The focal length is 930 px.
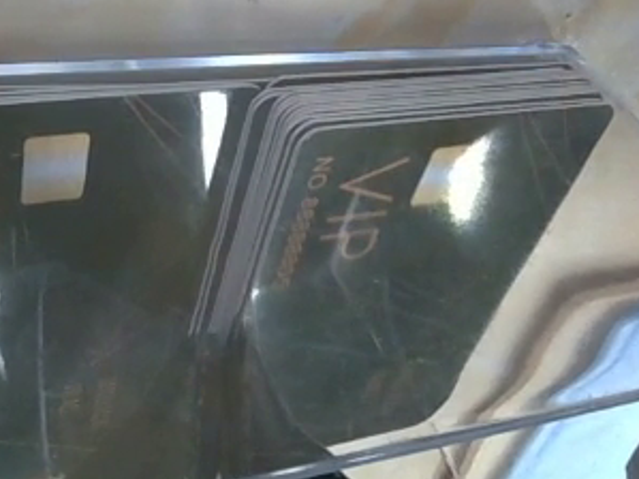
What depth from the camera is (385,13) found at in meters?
0.131

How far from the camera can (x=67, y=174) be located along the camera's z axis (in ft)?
0.395

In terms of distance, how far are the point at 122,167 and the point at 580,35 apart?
0.249 feet

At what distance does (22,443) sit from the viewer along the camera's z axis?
0.498ft

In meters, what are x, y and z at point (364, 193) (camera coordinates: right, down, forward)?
(0.006, -0.007, 0.144)

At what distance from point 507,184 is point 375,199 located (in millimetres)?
27

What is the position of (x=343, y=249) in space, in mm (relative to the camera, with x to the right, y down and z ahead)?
(3, 2, 149)

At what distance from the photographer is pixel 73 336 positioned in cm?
13.9

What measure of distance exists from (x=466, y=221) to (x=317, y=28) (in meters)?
0.048

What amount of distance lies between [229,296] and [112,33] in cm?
4.7

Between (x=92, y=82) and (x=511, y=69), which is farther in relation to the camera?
(x=511, y=69)

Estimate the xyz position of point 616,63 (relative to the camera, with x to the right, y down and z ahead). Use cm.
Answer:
(4.8, -2.9, 15.9)

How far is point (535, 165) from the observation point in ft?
0.526

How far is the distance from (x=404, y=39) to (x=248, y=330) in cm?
5.1

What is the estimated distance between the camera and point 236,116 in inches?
4.98

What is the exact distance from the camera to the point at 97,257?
0.131 metres

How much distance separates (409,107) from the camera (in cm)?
13.9

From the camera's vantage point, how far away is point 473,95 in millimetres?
145

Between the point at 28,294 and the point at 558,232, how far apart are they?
3.88 inches
